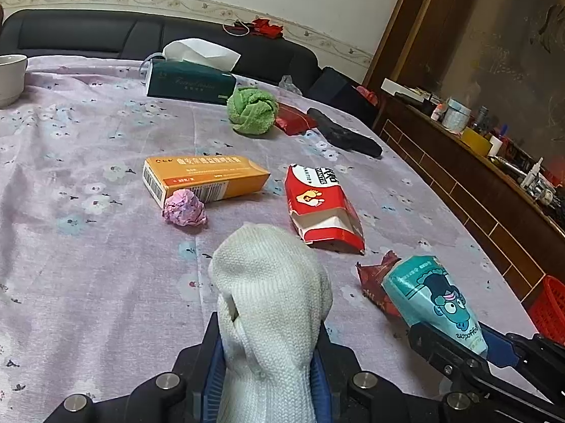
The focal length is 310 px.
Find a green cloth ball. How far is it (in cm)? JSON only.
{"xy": [252, 110], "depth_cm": 39.1}
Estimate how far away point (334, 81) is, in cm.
126.4
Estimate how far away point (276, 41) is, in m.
1.378
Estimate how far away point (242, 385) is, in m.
0.092
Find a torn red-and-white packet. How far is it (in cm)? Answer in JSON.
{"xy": [319, 207], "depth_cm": 26.7}
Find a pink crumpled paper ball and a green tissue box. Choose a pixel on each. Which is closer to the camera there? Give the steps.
Pink crumpled paper ball: at (183, 207), depth ≈ 20.9 cm
Green tissue box: at (190, 81), depth ≈ 43.9 cm
Compare the depths: 20.9 < 43.9
Answer: pink crumpled paper ball
